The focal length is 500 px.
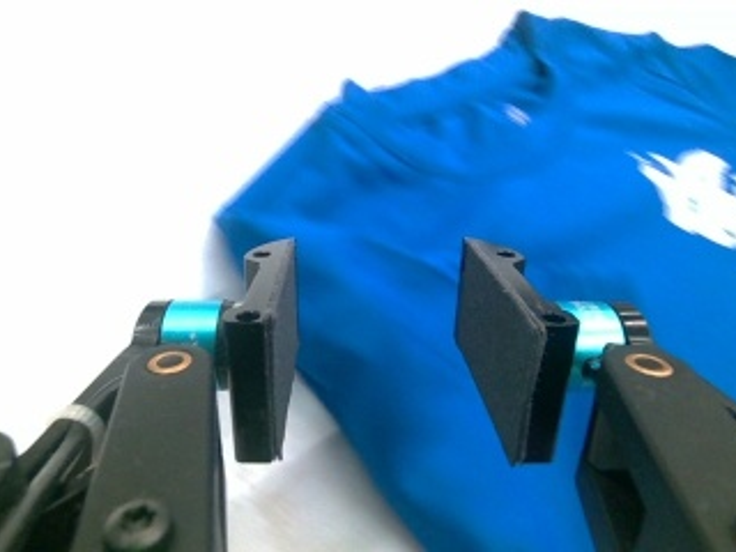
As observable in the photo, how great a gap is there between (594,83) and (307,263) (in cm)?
19.0

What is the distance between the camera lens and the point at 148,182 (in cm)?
14.8

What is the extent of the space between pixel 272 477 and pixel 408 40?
0.198m

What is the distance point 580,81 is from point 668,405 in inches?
8.77

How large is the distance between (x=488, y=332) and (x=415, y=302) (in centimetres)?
5.4

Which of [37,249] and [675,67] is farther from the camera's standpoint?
[675,67]

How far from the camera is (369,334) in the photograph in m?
0.140

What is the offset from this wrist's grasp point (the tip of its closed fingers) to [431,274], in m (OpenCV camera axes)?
(0.017, -0.002, 0.048)

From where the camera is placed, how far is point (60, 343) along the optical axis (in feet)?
0.386

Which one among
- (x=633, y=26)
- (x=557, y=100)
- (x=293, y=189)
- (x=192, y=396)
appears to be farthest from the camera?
(x=633, y=26)

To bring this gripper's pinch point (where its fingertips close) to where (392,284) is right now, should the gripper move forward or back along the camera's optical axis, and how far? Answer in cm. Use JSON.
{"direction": "forward", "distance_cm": 4.0}

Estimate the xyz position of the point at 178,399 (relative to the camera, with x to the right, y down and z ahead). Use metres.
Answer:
(-0.025, 0.016, 0.063)

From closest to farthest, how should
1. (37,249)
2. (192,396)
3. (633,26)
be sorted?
(192,396) → (37,249) → (633,26)

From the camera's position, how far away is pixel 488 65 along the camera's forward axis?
23.4 centimetres

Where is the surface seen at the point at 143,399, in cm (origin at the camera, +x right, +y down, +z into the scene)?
(-2.9, 1.6, 6.2)

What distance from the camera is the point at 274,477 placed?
119 mm

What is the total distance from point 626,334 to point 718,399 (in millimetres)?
17

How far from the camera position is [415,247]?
0.165 meters

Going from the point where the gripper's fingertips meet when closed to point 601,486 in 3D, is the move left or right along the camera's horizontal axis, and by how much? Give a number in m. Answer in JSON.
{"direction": "right", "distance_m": 0.032}

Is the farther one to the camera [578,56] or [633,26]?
[633,26]

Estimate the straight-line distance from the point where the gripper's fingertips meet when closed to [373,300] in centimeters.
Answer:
3.5

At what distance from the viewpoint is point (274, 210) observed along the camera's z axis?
0.153 m

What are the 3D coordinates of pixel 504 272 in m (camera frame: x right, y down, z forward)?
(0.026, -0.001, 0.098)

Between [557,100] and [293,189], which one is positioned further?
[557,100]

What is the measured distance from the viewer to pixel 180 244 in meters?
0.142

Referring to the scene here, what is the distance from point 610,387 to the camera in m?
0.072
